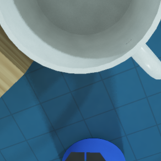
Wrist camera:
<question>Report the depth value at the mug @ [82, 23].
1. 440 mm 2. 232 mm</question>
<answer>2.</answer>
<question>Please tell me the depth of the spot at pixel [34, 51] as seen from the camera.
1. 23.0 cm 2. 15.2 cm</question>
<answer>2.</answer>
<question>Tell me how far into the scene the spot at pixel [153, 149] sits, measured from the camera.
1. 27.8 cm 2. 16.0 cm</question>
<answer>1.</answer>
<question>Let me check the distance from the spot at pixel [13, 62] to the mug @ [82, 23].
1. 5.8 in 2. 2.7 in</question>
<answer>2.</answer>
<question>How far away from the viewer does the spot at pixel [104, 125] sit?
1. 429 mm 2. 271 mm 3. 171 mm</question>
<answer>2.</answer>
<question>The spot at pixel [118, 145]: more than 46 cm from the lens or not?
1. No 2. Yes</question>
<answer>1.</answer>
